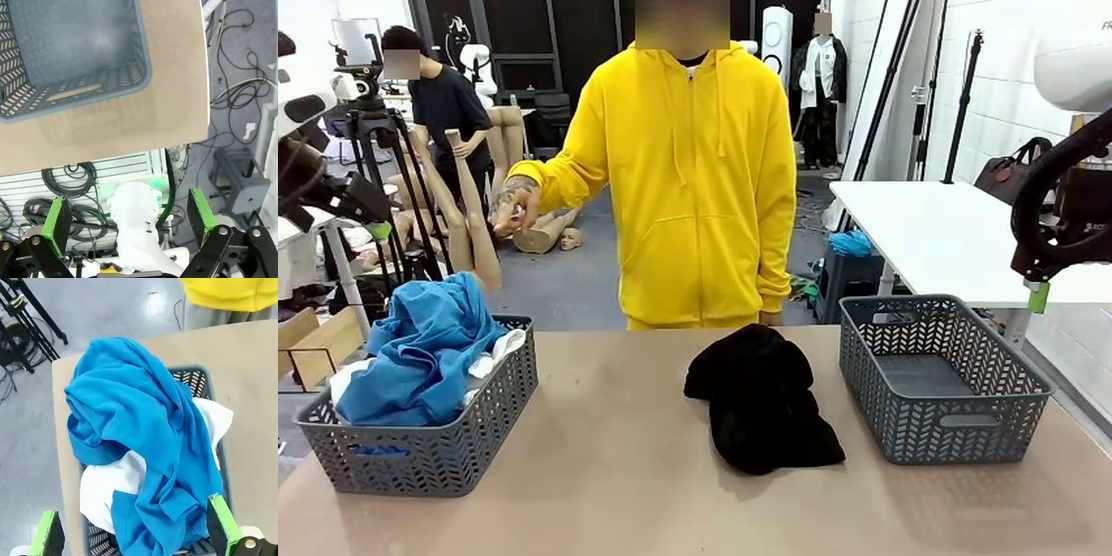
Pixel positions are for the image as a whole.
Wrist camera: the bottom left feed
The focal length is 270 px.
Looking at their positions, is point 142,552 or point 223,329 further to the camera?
point 223,329

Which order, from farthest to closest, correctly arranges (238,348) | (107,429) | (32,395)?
(32,395)
(238,348)
(107,429)

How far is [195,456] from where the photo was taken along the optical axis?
36.5cm

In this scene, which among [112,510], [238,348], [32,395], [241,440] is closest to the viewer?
[112,510]

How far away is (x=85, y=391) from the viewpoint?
0.348 m

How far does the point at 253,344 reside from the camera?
0.585 meters

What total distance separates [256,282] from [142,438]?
644mm

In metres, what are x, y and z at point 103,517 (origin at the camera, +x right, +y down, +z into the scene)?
(-0.052, 0.148, 0.376)

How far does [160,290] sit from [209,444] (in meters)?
1.710

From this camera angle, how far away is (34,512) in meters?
1.362

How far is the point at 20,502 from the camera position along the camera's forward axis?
54.66 inches

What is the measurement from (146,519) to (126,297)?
1.776m

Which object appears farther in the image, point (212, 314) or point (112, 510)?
point (212, 314)

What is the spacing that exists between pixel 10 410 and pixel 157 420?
1534mm

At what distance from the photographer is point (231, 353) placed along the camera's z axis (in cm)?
58.2

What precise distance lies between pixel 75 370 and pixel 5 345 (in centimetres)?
168.0

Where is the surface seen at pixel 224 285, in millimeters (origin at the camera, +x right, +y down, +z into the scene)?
(244, -377, 684)

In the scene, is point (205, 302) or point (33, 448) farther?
point (33, 448)

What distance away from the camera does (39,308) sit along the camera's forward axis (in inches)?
52.09

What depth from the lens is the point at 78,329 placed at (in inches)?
68.53

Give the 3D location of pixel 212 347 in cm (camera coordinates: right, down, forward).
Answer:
(16.9, -16.2, 59.2)

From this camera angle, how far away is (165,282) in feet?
5.936

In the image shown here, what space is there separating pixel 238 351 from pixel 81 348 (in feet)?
4.219
